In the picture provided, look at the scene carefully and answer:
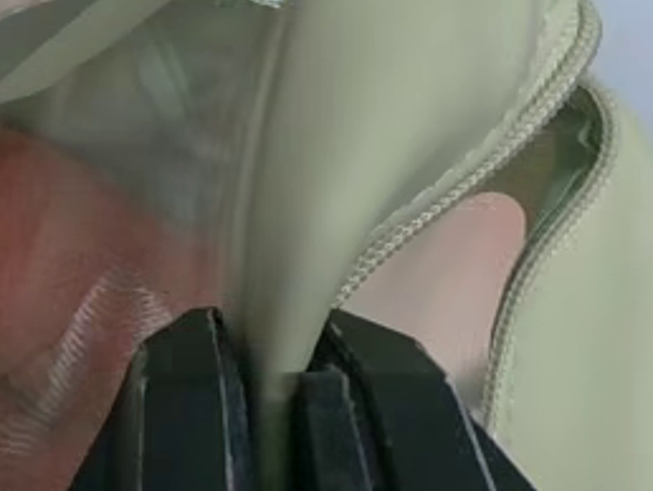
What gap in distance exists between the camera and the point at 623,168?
0.465ft

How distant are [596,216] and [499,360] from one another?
2.9cm

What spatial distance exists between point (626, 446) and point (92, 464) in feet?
0.255

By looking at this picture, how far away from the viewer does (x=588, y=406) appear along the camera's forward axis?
0.125 m

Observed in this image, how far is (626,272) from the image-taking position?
5.41 inches

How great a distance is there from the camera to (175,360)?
76 millimetres

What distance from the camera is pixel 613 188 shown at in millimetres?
139

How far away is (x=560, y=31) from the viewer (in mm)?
120

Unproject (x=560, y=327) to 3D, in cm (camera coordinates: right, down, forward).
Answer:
(2.7, 1.0, 12.5)

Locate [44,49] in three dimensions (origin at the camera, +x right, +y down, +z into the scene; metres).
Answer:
(-0.040, -0.028, 0.138)

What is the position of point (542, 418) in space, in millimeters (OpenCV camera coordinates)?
(24, 19, 118)

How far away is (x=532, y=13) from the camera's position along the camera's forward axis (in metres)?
0.118

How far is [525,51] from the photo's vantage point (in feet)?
0.375

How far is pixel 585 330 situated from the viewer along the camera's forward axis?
0.128m
